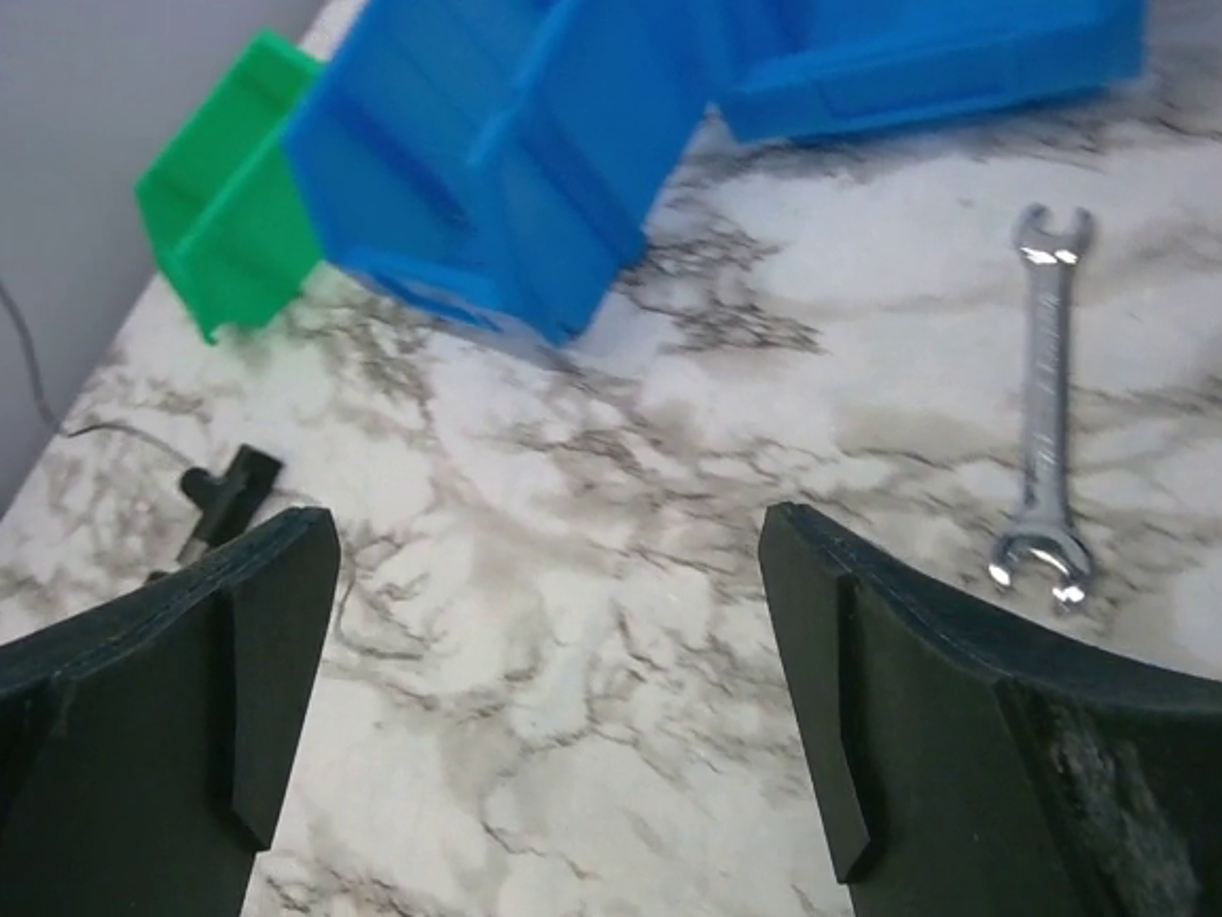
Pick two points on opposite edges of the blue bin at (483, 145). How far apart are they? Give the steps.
Real size ≈ 17.2 cm
Edges: (359, 23), (676, 159)
Size in pixels = √((676 - 359)² + (159 - 23)²) = 345 px
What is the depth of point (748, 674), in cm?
29.8
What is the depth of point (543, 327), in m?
0.362
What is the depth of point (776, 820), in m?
0.274
